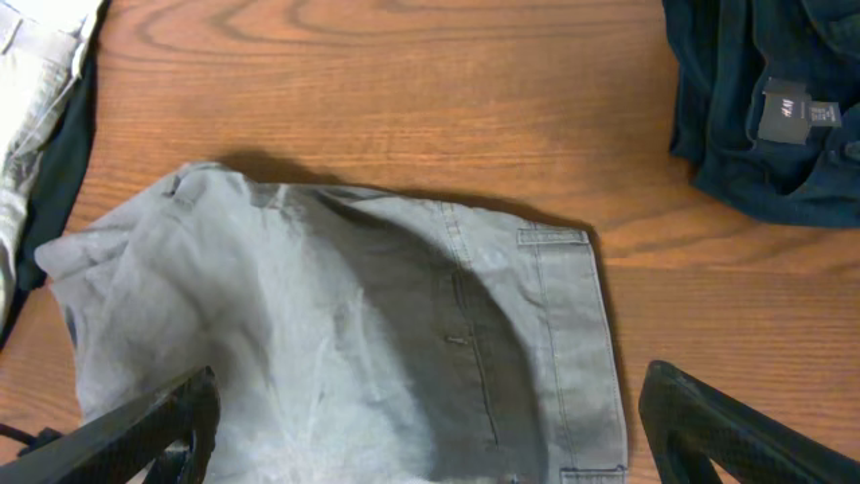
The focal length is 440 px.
**If the navy garment at (745, 41) were pushed a little toward the right edge of the frame, would it get farther from the centre? Return JSON.**
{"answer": "yes"}

**Suppose the picture is rotated 270 degrees counterclockwise. Is the navy garment at (745, 41) then in the bottom or top half? Return JSON.**
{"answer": "bottom"}

